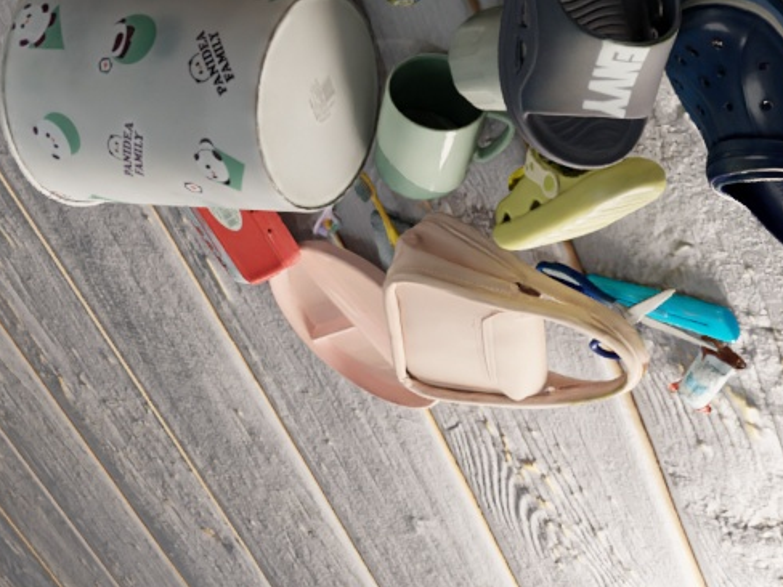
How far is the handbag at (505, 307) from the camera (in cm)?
131.7
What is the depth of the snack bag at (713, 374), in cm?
128.0
